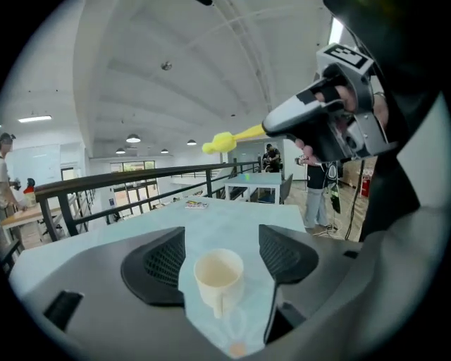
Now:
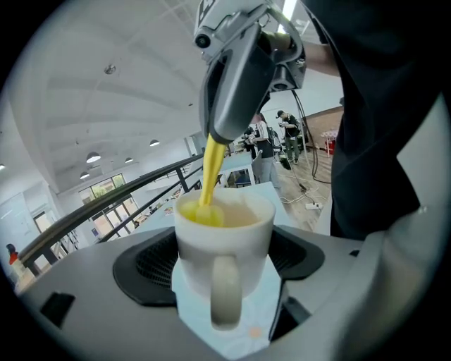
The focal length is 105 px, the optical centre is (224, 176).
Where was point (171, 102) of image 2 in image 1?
[215, 109]
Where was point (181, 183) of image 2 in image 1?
[206, 184]
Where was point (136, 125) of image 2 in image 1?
[179, 122]
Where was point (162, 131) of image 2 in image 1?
[201, 134]
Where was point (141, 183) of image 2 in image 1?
[169, 173]
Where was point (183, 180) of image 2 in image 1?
[209, 182]
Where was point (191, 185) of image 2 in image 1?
[214, 190]
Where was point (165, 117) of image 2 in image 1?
[207, 122]
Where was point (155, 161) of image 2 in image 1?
[187, 158]
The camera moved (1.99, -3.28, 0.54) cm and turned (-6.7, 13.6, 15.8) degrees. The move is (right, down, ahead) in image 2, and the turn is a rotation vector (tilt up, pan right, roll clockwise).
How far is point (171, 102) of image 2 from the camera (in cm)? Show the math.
In image 1: (215, 109)
Lens distortion: too large to triangulate
Estimated depth ≈ 385.7 cm
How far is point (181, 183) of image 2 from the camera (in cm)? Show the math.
In image 1: (206, 184)
Lens distortion: small
With the camera's turn undone = (206, 184) rotated by (6.7, -13.6, -15.8) degrees = (181, 180)
Shift in y = 180 - 183 = -3 px, too small to triangulate
Estimated depth ≈ 130.2 cm
